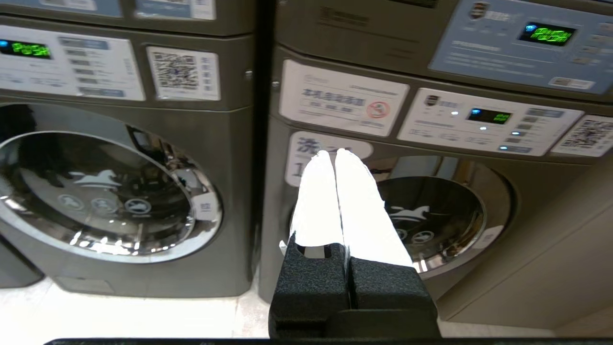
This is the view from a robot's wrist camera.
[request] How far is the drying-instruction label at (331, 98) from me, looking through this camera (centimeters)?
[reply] around 49.9 centimeters
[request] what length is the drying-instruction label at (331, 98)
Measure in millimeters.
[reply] around 190 millimeters
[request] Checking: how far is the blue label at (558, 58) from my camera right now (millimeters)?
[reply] around 430 millimeters
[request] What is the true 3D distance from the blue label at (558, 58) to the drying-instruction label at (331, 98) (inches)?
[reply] around 12.7 inches
